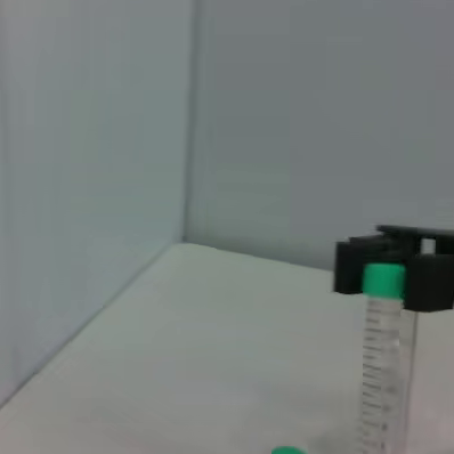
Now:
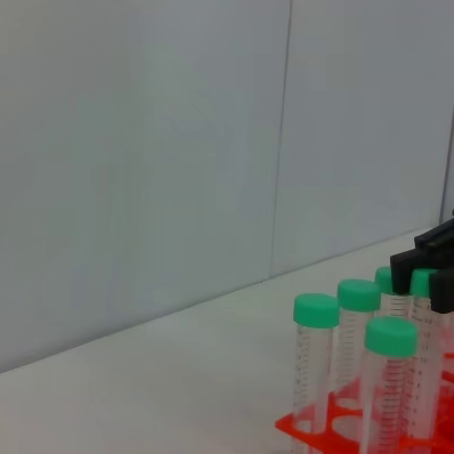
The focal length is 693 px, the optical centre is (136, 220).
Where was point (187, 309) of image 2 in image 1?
out of view
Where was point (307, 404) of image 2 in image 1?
out of view
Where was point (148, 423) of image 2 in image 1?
out of view
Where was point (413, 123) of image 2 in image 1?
[149, 152]
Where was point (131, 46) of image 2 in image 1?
out of view
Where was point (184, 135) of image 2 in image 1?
out of view
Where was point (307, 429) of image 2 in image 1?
out of view
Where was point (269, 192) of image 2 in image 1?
out of view
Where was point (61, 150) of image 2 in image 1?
out of view
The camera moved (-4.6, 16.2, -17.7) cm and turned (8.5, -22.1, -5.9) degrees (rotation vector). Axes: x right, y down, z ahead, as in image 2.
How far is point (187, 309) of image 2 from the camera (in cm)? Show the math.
Match in image 1: out of view, so can't triangulate
Depth ≈ 62.8 cm
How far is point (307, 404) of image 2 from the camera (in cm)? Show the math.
Match in image 1: out of view, so can't triangulate
Depth ≈ 33.3 cm
